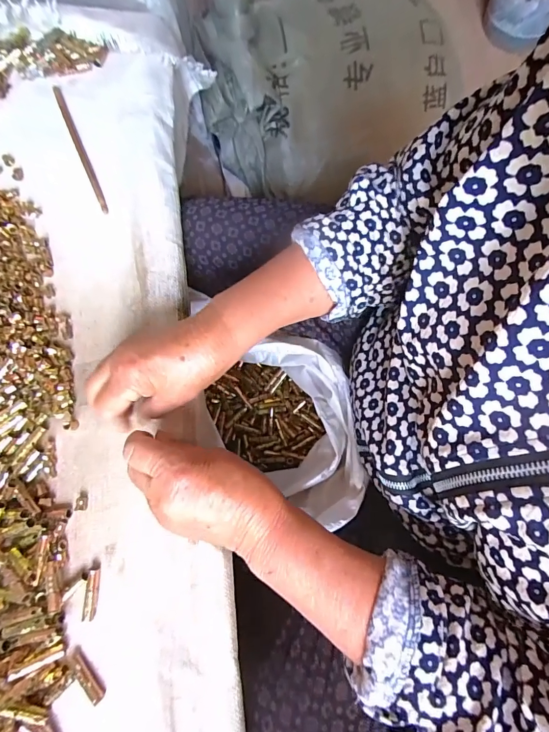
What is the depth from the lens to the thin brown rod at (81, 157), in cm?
39.8
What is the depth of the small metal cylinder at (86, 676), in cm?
30.0
